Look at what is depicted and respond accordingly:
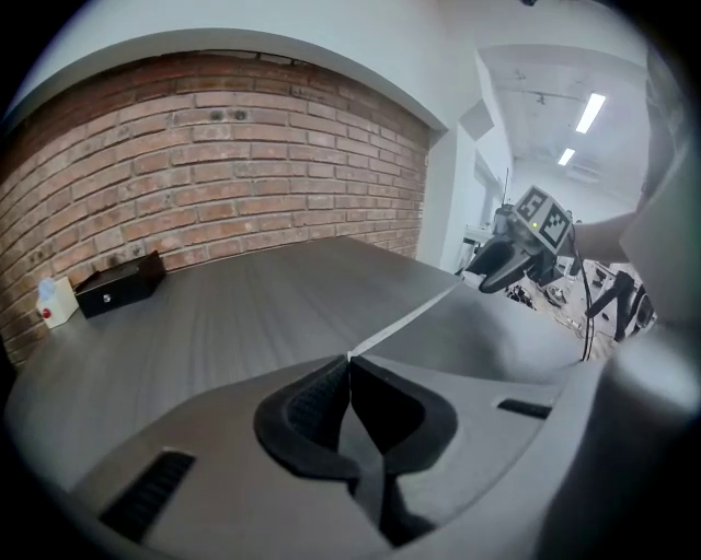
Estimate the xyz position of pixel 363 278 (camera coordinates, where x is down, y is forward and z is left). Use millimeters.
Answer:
(2, 366, -30)

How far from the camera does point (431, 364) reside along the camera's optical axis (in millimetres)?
172

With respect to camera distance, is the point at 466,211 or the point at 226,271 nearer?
the point at 226,271

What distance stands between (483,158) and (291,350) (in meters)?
2.226

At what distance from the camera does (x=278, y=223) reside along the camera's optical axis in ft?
1.774

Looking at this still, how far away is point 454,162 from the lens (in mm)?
815

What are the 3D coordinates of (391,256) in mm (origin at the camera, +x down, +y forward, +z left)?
(-66, 509, -132)

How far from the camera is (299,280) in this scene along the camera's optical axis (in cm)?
34.9

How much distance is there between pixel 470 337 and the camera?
207 mm

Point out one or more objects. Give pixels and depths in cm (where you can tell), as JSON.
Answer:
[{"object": "brick wall", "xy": [219, 164], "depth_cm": 35.4}, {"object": "black box", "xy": [119, 286]}, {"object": "small white bottle", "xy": [53, 300]}]

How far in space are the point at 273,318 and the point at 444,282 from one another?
1.201 ft

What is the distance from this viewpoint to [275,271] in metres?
0.384

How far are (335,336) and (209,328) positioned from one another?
19.4 cm

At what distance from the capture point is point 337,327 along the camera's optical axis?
8.98 inches

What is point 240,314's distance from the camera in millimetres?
239

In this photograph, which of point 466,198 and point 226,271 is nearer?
point 226,271

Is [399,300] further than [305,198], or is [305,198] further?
[305,198]

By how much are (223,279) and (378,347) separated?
374 millimetres
